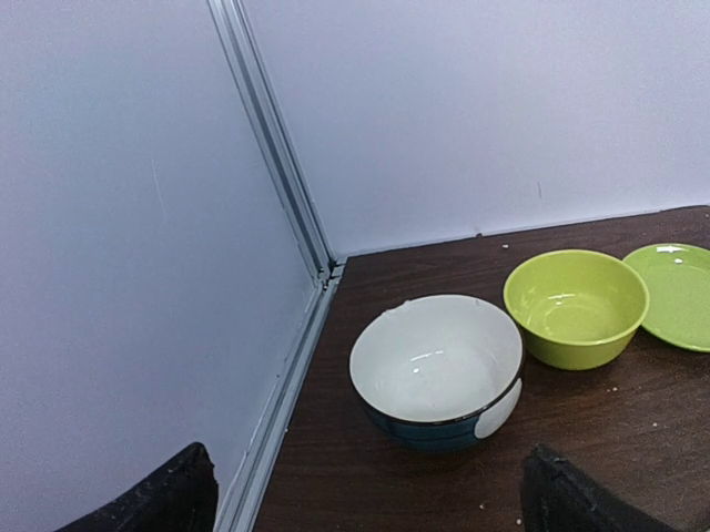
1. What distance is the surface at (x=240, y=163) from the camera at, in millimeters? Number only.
386
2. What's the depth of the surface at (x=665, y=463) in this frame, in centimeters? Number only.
16.1
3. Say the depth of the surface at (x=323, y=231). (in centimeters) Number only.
52.3
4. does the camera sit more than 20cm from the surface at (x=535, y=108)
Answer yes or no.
Yes.
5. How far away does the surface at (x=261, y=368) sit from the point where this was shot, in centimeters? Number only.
37.1
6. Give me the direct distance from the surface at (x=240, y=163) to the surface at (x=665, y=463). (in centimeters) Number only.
46.5
